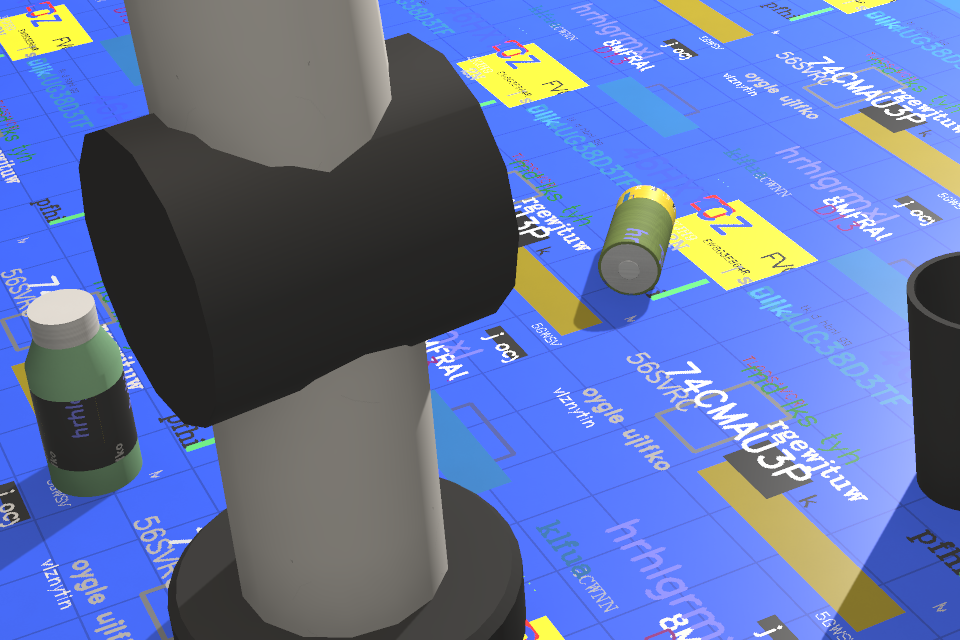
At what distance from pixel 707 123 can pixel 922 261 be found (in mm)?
199

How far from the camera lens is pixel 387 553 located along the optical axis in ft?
2.317

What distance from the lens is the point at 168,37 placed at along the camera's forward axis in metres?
0.604

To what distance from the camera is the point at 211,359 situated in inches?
24.04

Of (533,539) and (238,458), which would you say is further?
(533,539)

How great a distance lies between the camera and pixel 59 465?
2.819ft

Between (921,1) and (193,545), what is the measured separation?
718mm

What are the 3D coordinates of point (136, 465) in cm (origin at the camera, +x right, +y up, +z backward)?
(-16.1, -6.8, -87.5)

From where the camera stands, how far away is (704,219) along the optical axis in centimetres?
104.2

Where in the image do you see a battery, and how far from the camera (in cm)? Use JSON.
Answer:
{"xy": [637, 240], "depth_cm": 96.4}

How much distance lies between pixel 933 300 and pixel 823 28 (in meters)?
0.475

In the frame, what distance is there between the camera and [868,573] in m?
0.784

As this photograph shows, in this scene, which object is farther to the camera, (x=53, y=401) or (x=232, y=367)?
(x=53, y=401)

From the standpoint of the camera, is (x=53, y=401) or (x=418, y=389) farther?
(x=53, y=401)

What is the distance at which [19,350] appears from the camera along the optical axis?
0.976 metres

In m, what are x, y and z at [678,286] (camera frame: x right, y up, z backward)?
(0.104, 0.018, -0.985)

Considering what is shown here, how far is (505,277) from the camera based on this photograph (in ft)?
2.185

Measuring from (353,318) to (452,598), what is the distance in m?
0.153
